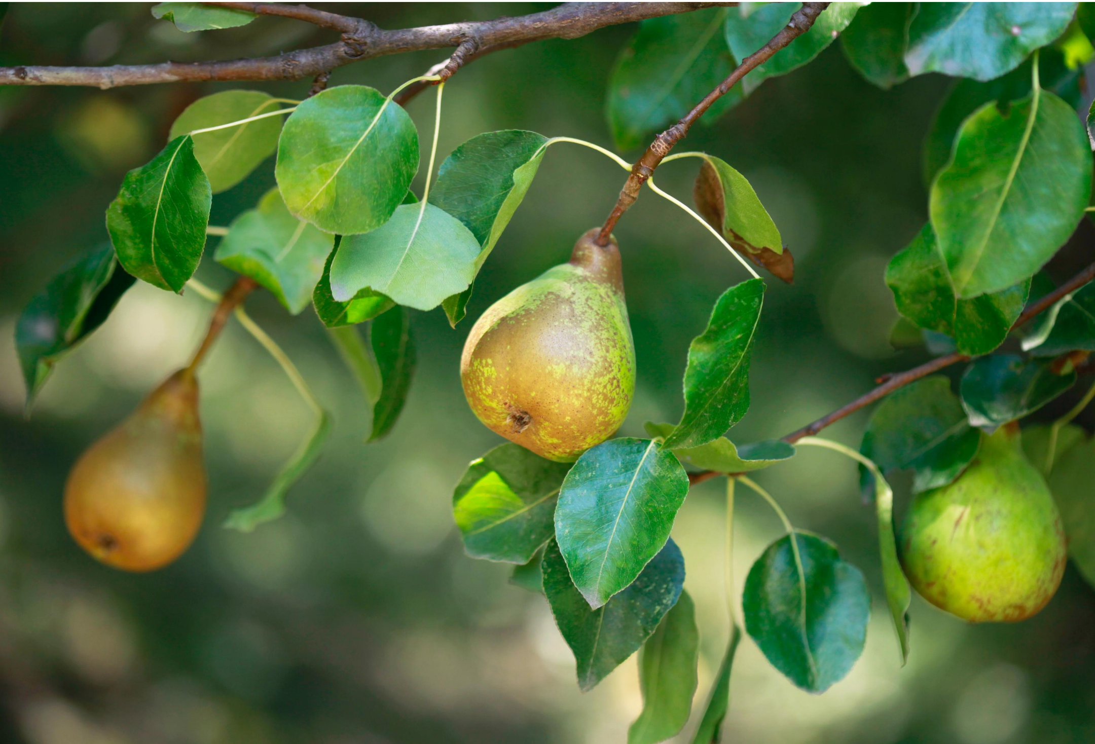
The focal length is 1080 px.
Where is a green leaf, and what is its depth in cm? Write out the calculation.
Location: (486, 190)
Edges: (449, 322), (508, 129)
Apparent span = √((508 − 449)² + (322 − 129)²) = 202 px
True span ≈ 7.2 cm
Depth = focal length × true span / apparent span = 1080 × 7.2 / 202 = 38.5 cm
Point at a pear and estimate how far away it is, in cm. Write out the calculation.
Location: (556, 356)
Edges: (521, 445), (596, 231)
Apparent span = √((596 − 521)² + (445 − 231)²) = 227 px
True span ≈ 7.8 cm
Depth = focal length × true span / apparent span = 1080 × 7.8 / 227 = 37.1 cm
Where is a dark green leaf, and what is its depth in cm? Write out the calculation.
Location: (1010, 191)
Edges: (959, 297), (1058, 98)
Apparent span = √((1058 − 959)² + (297 − 98)²) = 222 px
True span ≈ 6.9 cm
Depth = focal length × true span / apparent span = 1080 × 6.9 / 222 = 33.6 cm
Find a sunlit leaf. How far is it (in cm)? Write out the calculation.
Location: (720, 367)
Edges: (693, 445), (750, 279)
Apparent span = √((750 − 693)² + (445 − 279)²) = 176 px
True span ≈ 5.8 cm
Depth = focal length × true span / apparent span = 1080 × 5.8 / 176 = 35.6 cm
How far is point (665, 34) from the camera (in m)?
0.542
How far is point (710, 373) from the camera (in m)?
0.350
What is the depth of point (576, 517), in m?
0.354
